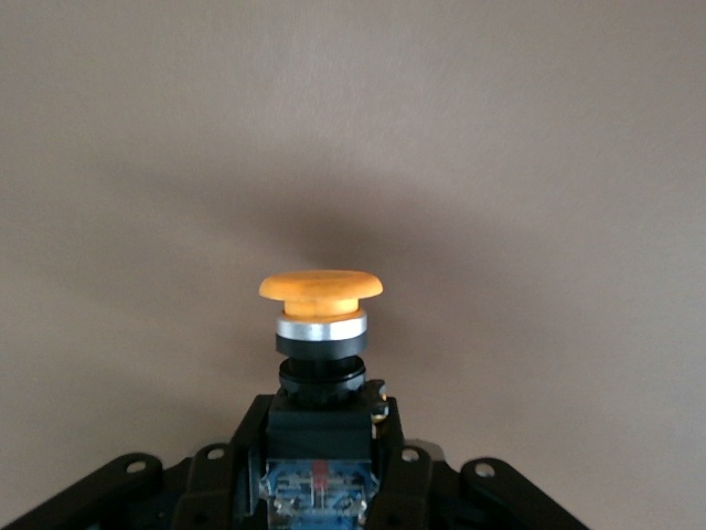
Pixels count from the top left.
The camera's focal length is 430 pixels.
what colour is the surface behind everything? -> Plain greyish beige
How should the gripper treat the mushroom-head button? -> Close the fingers and push straight down on the centre of its cap, without any sideways force.
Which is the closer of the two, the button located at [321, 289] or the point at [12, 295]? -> The button located at [321, 289]
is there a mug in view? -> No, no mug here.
